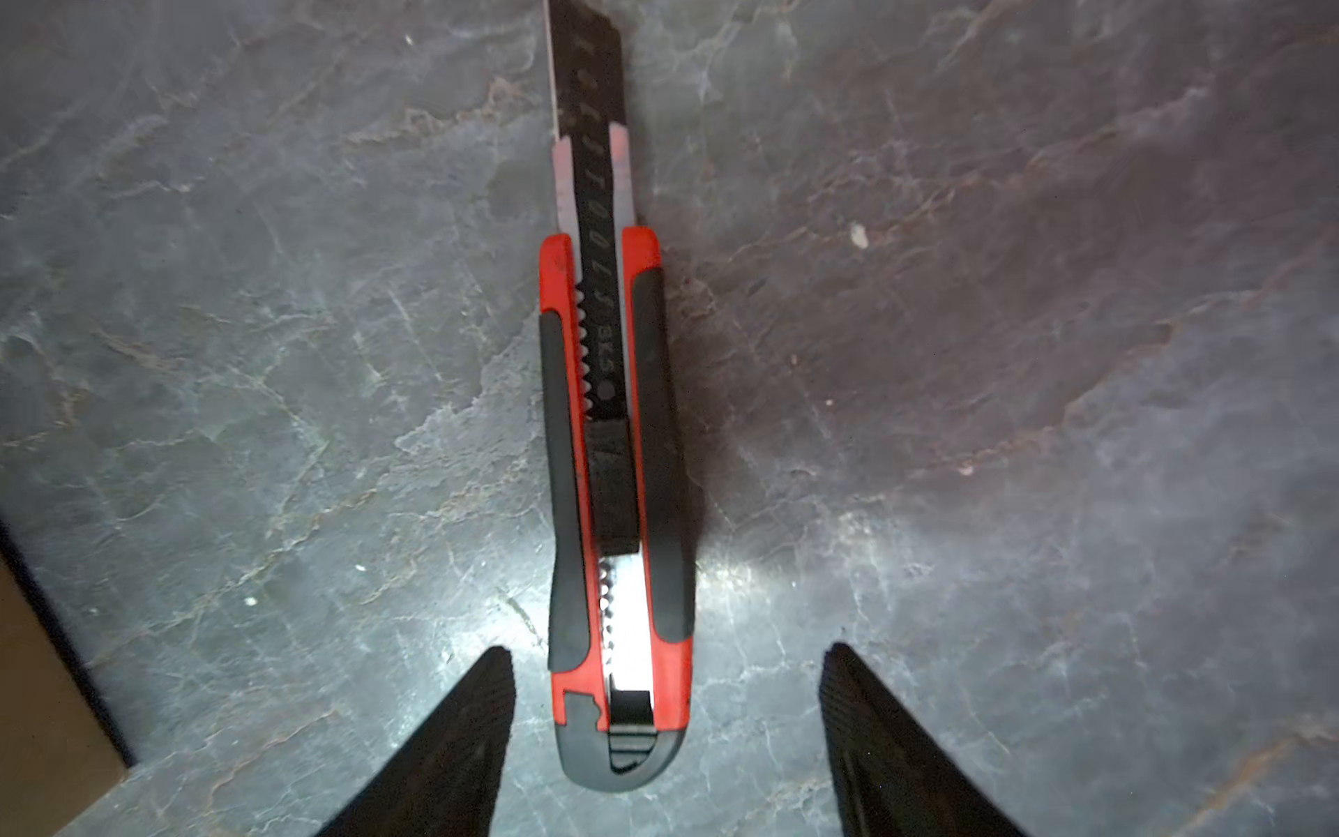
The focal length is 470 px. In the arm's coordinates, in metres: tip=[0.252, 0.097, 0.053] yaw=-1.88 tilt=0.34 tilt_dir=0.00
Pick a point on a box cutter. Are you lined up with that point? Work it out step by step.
Box cutter: at (616, 464)
Spot straight below the gripper: (666, 606)
Offset right in the picture ≈ -0.013 m
Offset up in the picture ≈ 0.034 m
Picture right, in the arm's axes = (cos(yaw), sin(yaw)) = (cos(-1.88), sin(-1.88)) = (-0.304, -0.953)
Picture up, in the arm's axes = (-sin(yaw), cos(yaw)) = (0.953, -0.304)
Move = offset right · picture right + offset up · picture up = -0.013 · (-0.304, -0.953) + 0.034 · (0.953, -0.304) = (0.036, 0.002) m
Goal = tip + move = (0.252, 0.097) + (0.036, 0.002) = (0.288, 0.099) m
Length of the move = √(0.036² + 0.002²) = 0.036 m
Lined up (within 0.02 m)? 0.036 ≥ 0.02, so no
